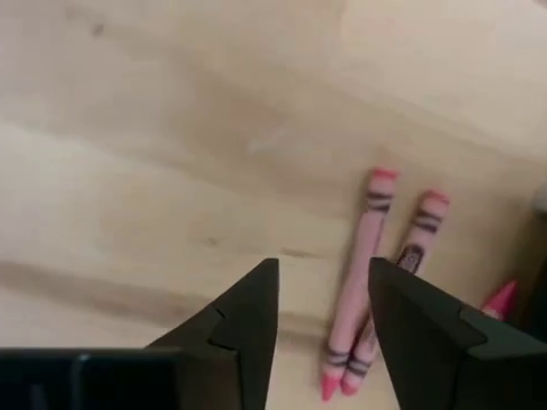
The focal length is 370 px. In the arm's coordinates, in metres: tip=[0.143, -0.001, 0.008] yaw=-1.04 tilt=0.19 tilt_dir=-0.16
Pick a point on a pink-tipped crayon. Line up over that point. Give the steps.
Pink-tipped crayon: at (352, 312)
Going straight down, the gripper lands at: (315, 247)
Gap right in the image ≈ 0.014 m
Gap up in the image ≈ -0.026 m
Image right, in the arm's axes = (cos(yaw), sin(yaw)) = (cos(-1.04), sin(-1.04)) = (0.506, -0.862)
Image up, in the arm's axes = (-sin(yaw), cos(yaw)) = (0.862, 0.506)
Move = gap right × image right + gap up × image up = 0.014 × (0.506, -0.862) + (-0.026) × (0.862, 0.506) = (-0.015, -0.025) m
Goal = tip + move = (0.143, -0.001) + (-0.015, -0.025) = (0.128, -0.026) m
Distance to move = √((-0.015)² + (-0.025)²) = 0.029 m
Lined up to begin with (within 0.02 m)? 0.029 ≥ 0.02, so no
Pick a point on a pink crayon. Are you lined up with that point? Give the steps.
Pink crayon: at (501, 297)
Going straight down, the gripper lands at: (315, 247)
Gap right in the image ≈ 0.076 m
Gap up in the image ≈ -0.025 m
Image right, in the arm's axes = (cos(yaw), sin(yaw)) = (cos(-1.04), sin(-1.04)) = (0.506, -0.862)
Image up, in the arm's axes = (-sin(yaw), cos(yaw)) = (0.862, 0.506)
Move = gap right × image right + gap up × image up = 0.076 × (0.506, -0.862) + (-0.025) × (0.862, 0.506) = (0.017, -0.078) m
Goal = tip + move = (0.143, -0.001) + (0.017, -0.078) = (0.160, -0.079) m
Distance to move = √(0.017² + (-0.078)²) = 0.080 m
Lined up (within 0.02 m)? 0.080 ≥ 0.02, so no
